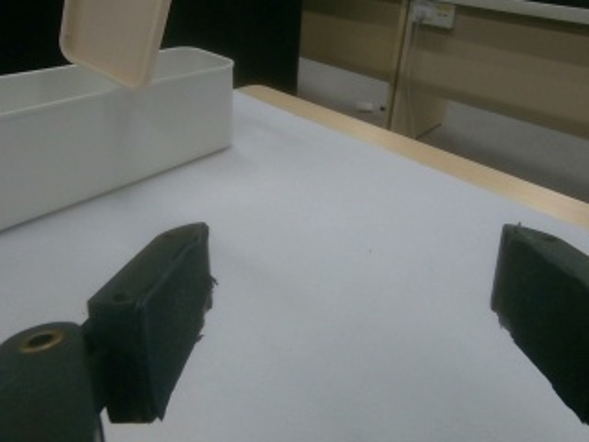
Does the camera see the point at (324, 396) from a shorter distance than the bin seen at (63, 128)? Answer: Yes
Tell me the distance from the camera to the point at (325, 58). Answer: Estimated at 194.0cm.
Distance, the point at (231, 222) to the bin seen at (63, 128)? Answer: ~15.1cm
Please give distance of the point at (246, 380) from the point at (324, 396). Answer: I get 4.5cm.
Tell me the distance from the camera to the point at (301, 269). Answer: It's roughly 30.7cm from the lens.
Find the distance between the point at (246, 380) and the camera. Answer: 23.2cm or so.
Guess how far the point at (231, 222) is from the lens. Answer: 35.4cm, roughly.
